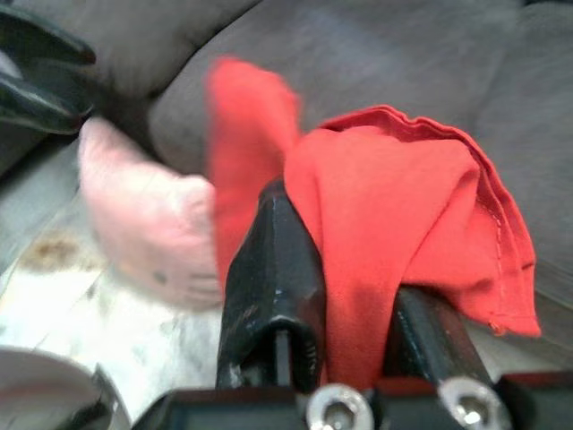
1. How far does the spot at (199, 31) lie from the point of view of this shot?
0.612m
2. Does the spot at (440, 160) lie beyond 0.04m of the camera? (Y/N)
Y
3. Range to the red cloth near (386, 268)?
0.057m
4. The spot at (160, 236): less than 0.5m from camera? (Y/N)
N
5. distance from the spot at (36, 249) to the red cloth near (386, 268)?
1.205m
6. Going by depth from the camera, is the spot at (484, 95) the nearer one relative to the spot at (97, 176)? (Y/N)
Y
